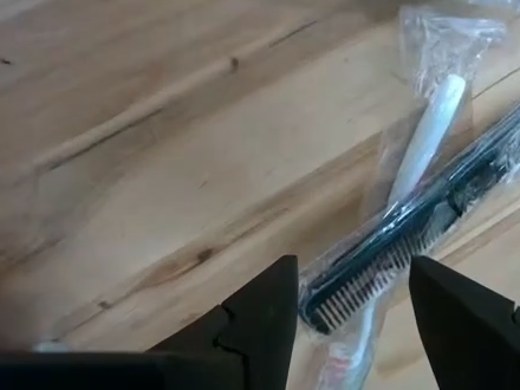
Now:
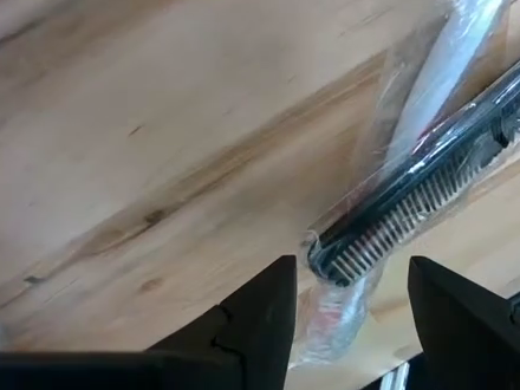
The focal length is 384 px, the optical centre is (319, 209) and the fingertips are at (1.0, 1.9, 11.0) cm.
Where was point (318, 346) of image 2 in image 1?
out of view
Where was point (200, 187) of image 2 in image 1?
[242, 231]
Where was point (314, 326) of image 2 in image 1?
[325, 373]
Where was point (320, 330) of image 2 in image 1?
[331, 377]
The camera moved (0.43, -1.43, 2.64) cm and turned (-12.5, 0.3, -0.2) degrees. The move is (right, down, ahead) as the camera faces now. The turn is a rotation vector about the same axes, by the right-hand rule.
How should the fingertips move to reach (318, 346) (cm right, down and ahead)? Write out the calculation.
Match in image 1: out of view, so can't triangulate
Depth by eye ≈ 17.9 cm
Right of the camera = (x - centre x) × depth / focal length = (318 - 319) × 17.9 / 384 = 0.0 cm
Down from the camera = (y - centre y) × depth / focal length = (346 - 209) × 17.9 / 384 = 6.4 cm
Offset = (right, down, depth) - fingertips = (0.0, 6.4, 17.9) - (1.0, 1.9, 11.0) = (-1.0, 4.5, 6.9) cm
Between the fingers? no
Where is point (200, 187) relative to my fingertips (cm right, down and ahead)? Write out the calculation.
Match in image 1: (242, 231)
Lens distortion: small
Corrected for the turn = (242, 231) rotated by (12.5, -0.3, 0.2) degrees = (239, 146)
Disparity in y = 146 - 187 = -41 px
Pixels from centre = 146 - 209 = -63 px
Depth = (focal length × move down - pixels from centre × move ahead) / disparity = (384 × (-1.43) - (-63) × 2.64) / (-41) = (-549.12 - (-166.32)) / (-41) = -382.8 / (-41) = 9.3 cm
Right of the camera = (x - centre x) × depth / focal length = (200 - 319) × 9.3 / 384 = -2.9 cm
Down from the camera = (y - centre y) × depth / focal length = (187 - 209) × 9.3 / 384 = -0.5 cm
Offset = (right, down, depth) - fingertips = (-2.9, -0.5, 9.3) - (1.0, 1.9, 11.0) = (-3.9, -2.4, -1.7) cm
Between the fingers? no
